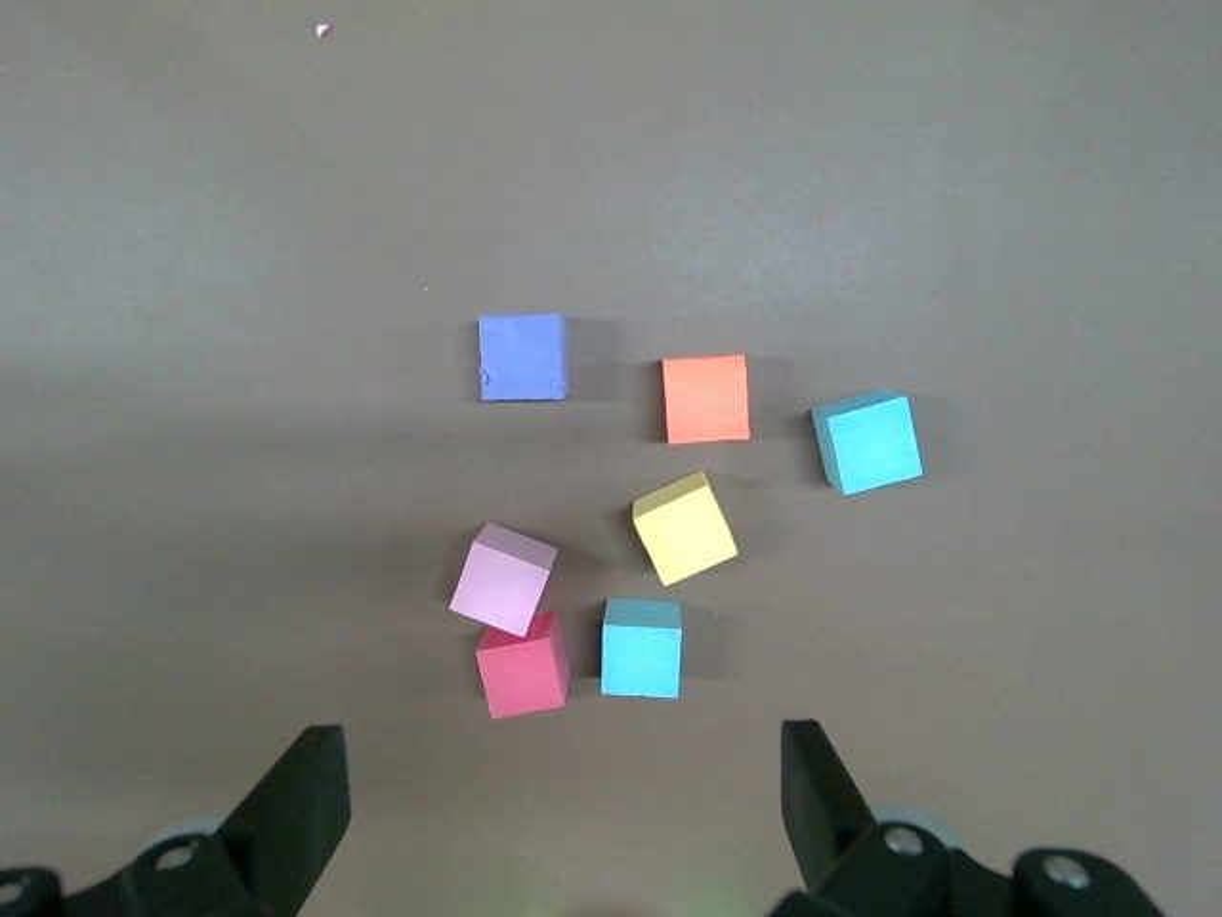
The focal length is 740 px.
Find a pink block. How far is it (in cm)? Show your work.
Pixel: (524, 669)
Opposite edges: (482, 673), (566, 657)
Apparent size = √((566 - 482)² + (673 - 657)²) = 86 px
True size ≈ 6.8 cm
Distance from the camera = focal length · true size / apparent size = 740 · 6.8 / 86 = 58.5 cm
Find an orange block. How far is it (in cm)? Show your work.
Pixel: (707, 386)
Opposite edges: (704, 356), (709, 440)
Apparent size = √((709 - 704)² + (440 - 356)²) = 84 px
True size ≈ 6.0 cm
Distance from the camera = focal length · true size / apparent size = 740 · 6.0 / 84 = 52.9 cm
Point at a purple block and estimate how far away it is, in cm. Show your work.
Pixel: (506, 568)
Opposite edges: (486, 624), (520, 535)
Apparent size = √((520 - 486)² + (624 - 535)²) = 95 px
True size ≈ 7.4 cm
Distance from the camera = focal length · true size / apparent size = 740 · 7.4 / 95 = 57.6 cm
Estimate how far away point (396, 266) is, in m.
0.581
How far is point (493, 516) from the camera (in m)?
0.618
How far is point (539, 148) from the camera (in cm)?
56.0
